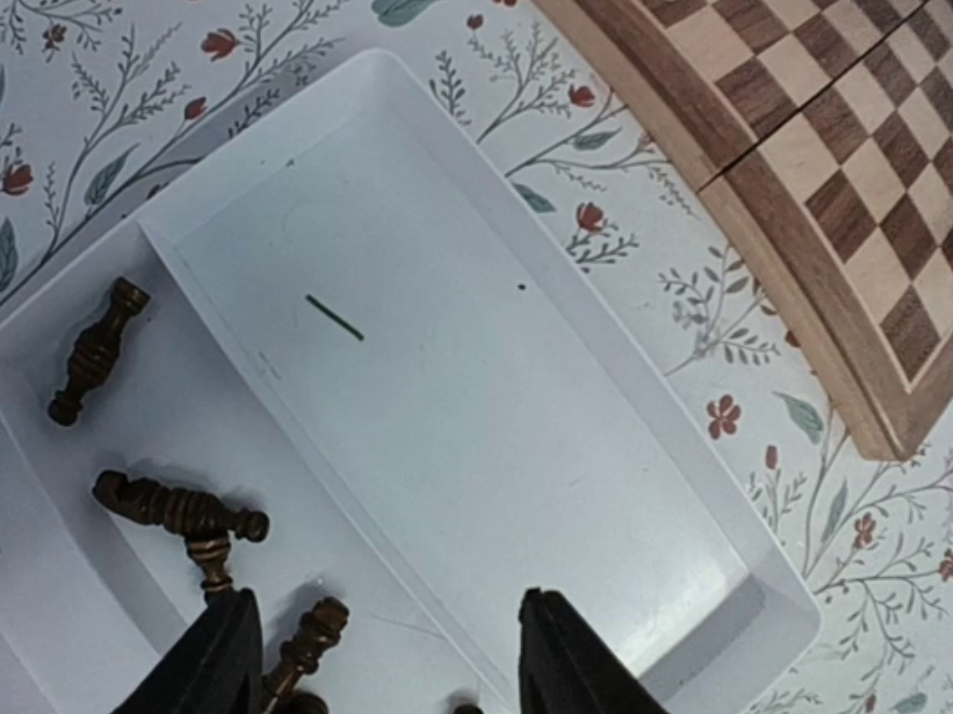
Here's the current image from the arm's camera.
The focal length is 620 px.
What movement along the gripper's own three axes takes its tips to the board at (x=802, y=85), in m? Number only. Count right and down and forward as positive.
[0.174, -0.082, 0.169]

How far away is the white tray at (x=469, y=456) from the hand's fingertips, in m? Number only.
0.118

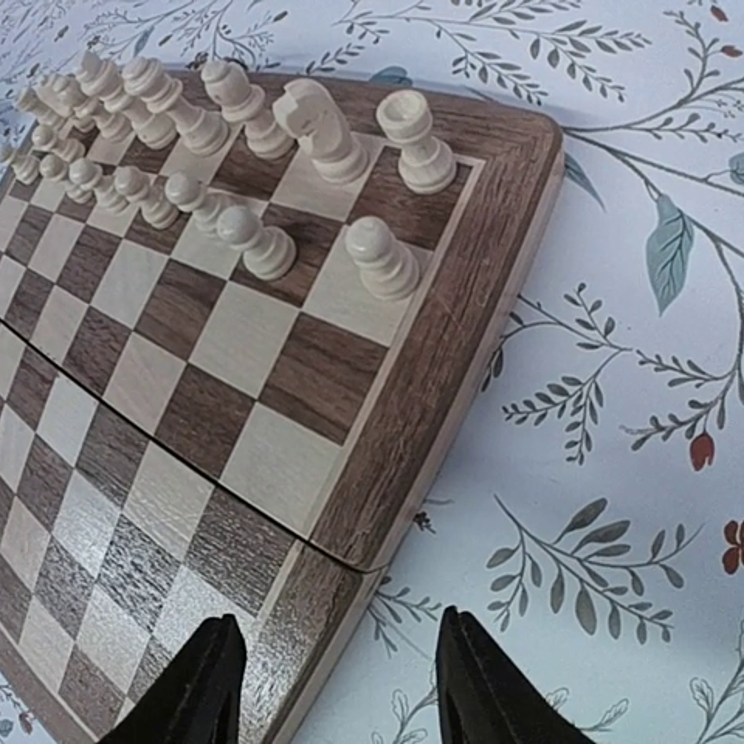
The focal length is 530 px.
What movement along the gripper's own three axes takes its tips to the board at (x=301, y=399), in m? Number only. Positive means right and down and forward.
[-0.009, -0.016, 0.068]

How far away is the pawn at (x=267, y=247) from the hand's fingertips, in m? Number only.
0.107

